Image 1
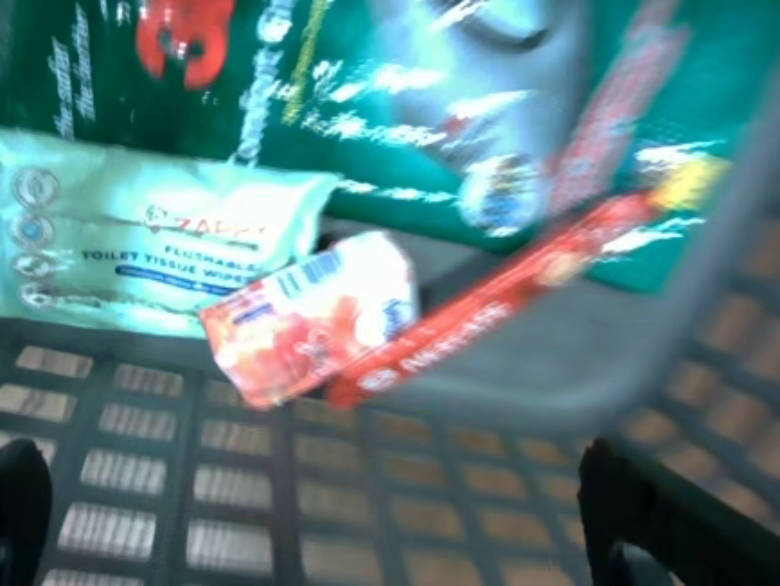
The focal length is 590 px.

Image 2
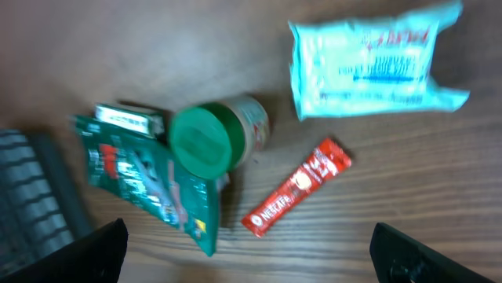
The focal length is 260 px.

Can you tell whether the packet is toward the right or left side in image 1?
left
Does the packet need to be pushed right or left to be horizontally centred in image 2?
left
